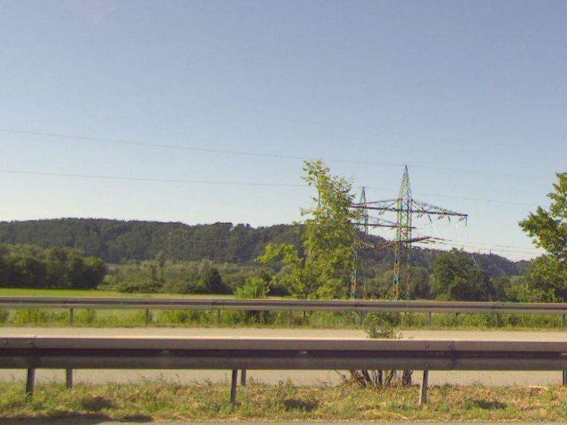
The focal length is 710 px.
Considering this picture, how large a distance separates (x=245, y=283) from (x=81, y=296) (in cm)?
514

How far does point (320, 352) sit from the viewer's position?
22.8ft

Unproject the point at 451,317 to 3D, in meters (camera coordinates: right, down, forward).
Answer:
(5.47, 3.27, 22.47)

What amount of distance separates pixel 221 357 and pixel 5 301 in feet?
50.0

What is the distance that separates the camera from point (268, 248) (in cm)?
2483

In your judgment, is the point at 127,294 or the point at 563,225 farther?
the point at 563,225

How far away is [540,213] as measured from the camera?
26535 millimetres

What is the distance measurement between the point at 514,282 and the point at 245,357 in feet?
77.7

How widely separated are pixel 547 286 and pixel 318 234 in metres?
9.82

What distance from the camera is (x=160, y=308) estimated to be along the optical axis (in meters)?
23.8

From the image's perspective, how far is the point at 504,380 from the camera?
29.1 ft

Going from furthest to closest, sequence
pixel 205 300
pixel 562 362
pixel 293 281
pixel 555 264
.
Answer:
1. pixel 555 264
2. pixel 293 281
3. pixel 205 300
4. pixel 562 362

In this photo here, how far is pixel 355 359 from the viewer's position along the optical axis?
6910 millimetres

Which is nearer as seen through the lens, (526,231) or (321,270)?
(321,270)

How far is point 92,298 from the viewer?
67.1ft

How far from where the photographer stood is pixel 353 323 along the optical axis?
1959 centimetres

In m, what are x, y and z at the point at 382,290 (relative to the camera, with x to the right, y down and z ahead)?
(3.31, 2.50, 23.38)

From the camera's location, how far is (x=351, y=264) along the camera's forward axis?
976 inches

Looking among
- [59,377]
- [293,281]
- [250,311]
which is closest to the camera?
[59,377]

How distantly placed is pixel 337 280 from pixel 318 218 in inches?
113

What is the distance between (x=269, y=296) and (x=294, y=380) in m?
10.8

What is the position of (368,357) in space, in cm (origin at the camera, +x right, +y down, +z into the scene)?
(84, 138, 688)

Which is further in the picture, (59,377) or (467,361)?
(59,377)
